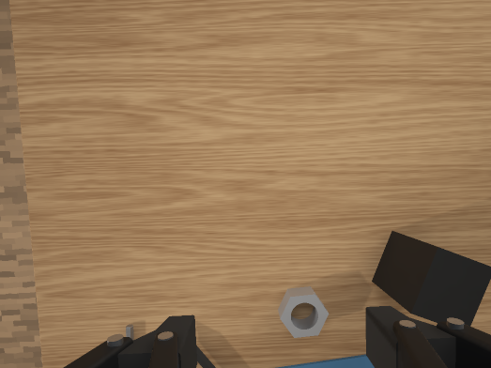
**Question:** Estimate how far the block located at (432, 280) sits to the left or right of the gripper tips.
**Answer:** 10 centimeters to the right, more or less.

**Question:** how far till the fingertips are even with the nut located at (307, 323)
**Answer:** 12 centimeters along the approach axis.

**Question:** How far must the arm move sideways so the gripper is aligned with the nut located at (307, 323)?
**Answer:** 3 centimeters to the right or so.

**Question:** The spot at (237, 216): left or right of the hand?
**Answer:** It's left for the spot at (237, 216).

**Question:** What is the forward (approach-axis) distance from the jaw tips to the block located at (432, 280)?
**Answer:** Roughly 7 centimeters ahead of the tips.

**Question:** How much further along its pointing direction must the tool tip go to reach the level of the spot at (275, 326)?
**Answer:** Around 13 centimeters to go.

